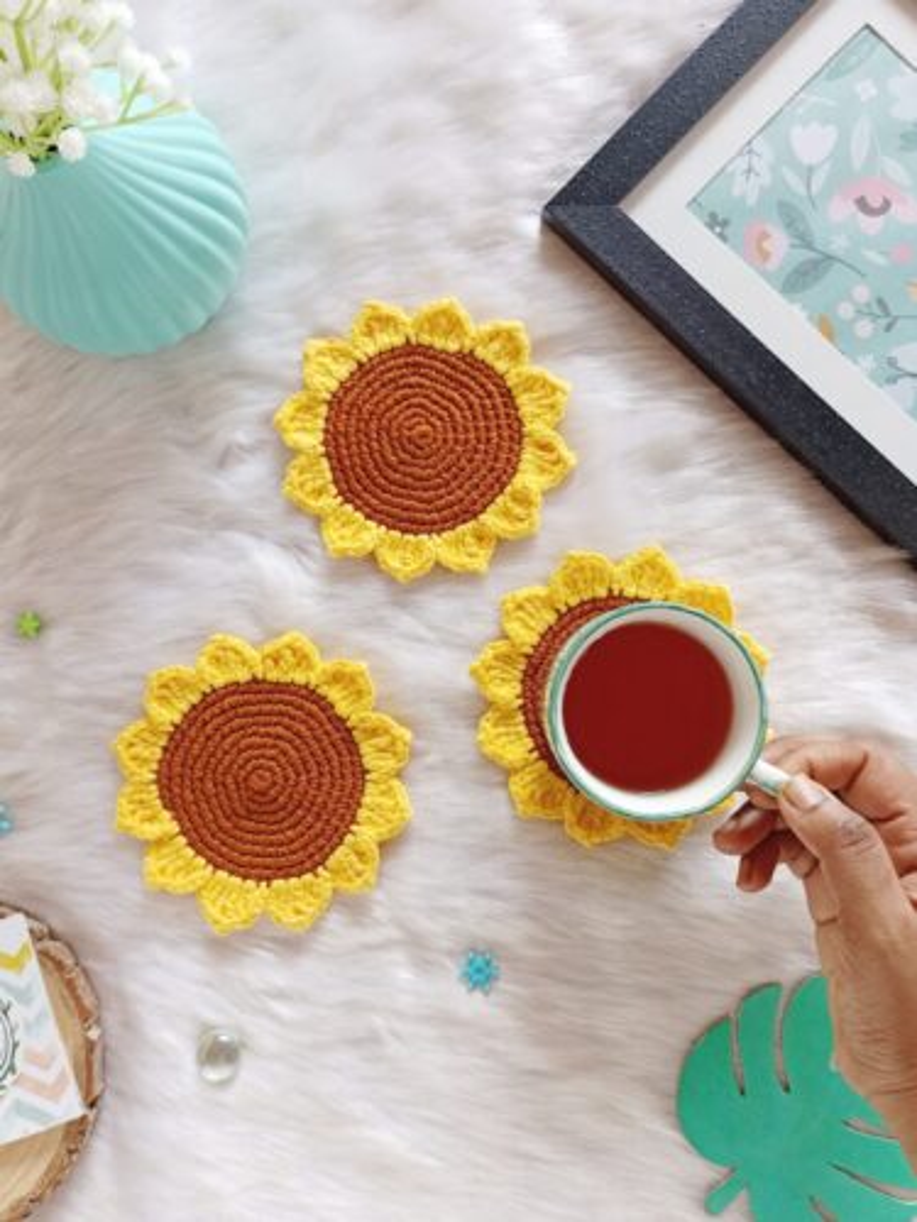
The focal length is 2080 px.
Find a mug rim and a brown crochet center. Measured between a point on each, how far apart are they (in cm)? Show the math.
Mug rim: pixel (570, 663), depth ~ 76.9 cm
Brown crochet center: pixel (262, 780), depth ~ 82.3 cm
Offset in the image plane ~ 12.8 cm
Depth offset = 82.3 - 76.9 = 5.4 cm
Total distance = sqrt(offset in the image plane**2 + depth offset**2) = sqrt(12.8**2 + 5.4**2) = 13.9 cm
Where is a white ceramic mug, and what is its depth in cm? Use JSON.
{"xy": [737, 739], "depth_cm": 76.6}
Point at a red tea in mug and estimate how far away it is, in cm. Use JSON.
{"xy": [646, 707], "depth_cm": 78.3}
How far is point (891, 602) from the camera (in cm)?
82.1
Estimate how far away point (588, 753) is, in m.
0.78
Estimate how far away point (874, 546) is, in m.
0.82
